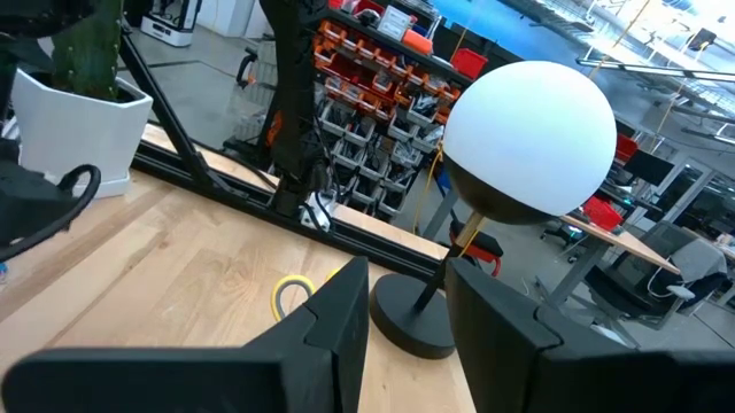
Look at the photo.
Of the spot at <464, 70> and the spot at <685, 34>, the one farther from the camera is the spot at <685, 34>.
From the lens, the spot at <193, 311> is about four hundred ten millimetres away.
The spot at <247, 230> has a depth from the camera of five hundred eighty-seven millimetres.
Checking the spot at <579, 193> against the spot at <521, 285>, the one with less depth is the spot at <579, 193>.
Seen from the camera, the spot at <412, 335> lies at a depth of four hundred ninety-seven millimetres.
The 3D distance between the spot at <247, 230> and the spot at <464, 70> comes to one thousand eight hundred ninety-eight millimetres.
